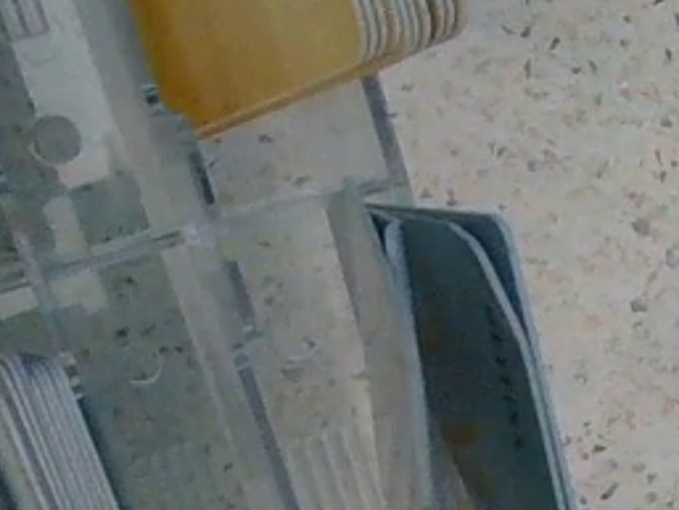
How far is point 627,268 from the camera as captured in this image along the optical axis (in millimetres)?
227

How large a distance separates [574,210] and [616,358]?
0.035 meters

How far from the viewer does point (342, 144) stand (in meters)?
0.212

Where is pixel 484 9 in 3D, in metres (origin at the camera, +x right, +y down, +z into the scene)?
(0.030, -0.050, 0.219)

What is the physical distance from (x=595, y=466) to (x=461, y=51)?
0.314ft

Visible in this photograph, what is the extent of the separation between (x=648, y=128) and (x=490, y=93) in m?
0.036

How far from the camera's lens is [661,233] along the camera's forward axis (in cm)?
22.7

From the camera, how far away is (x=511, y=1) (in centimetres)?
22.0

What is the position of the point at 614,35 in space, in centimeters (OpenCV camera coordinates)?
(5.8, -4.6, 22.3)

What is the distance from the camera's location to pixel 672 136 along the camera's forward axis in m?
0.226

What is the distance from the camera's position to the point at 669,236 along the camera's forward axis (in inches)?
8.95

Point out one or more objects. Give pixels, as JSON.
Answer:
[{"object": "tray", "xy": [146, 360]}, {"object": "pale card", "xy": [503, 466]}]

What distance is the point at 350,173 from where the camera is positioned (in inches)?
8.34

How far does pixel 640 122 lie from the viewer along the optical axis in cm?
22.5
